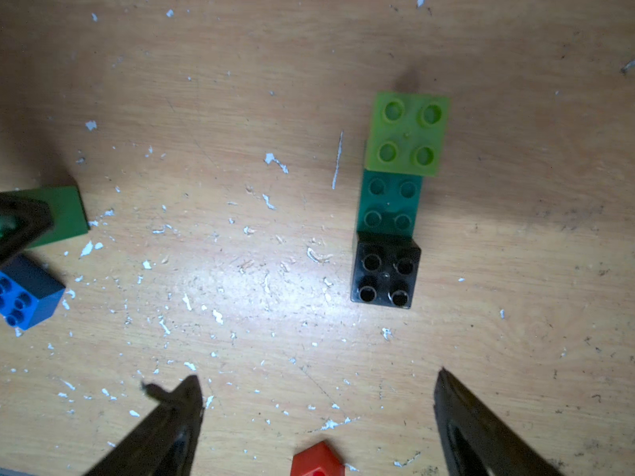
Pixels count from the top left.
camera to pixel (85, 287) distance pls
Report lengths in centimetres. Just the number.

19.7

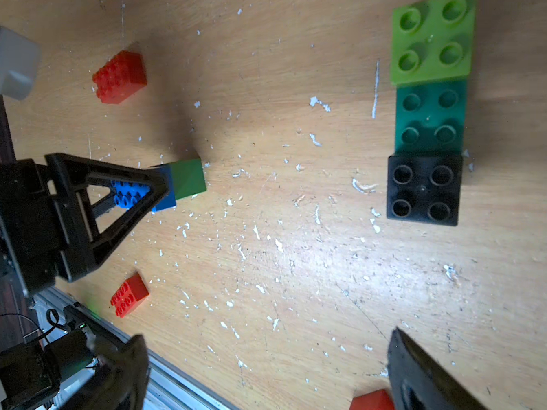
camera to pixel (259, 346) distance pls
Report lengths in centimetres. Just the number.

27.6

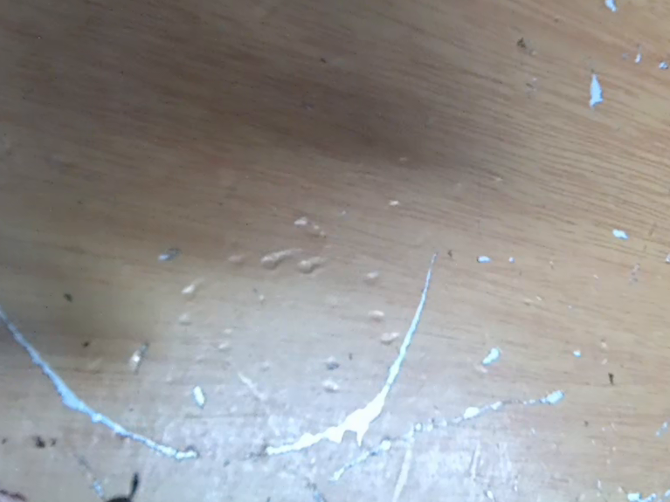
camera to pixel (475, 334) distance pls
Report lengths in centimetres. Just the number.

15.4

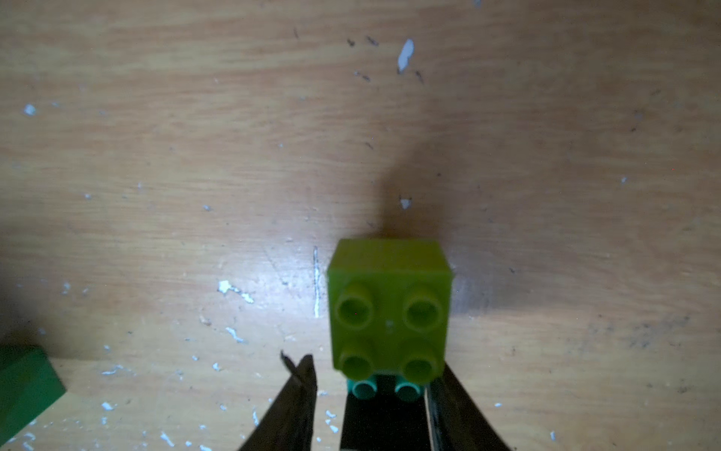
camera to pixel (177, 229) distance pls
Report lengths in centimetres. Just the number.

10.3

